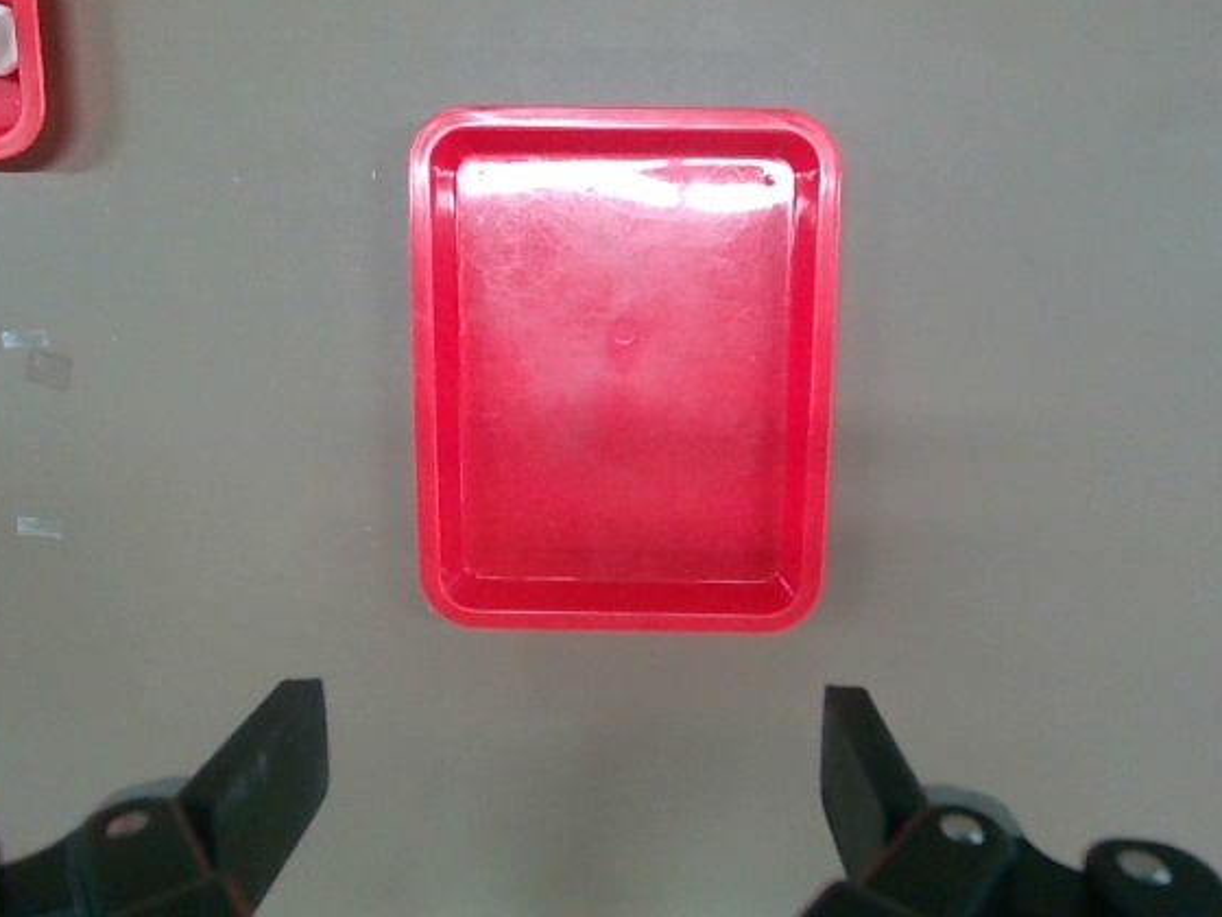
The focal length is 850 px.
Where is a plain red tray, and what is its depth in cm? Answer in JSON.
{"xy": [623, 372], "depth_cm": 56.2}
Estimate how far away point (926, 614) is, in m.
0.583
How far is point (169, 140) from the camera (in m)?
0.547
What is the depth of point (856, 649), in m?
0.587
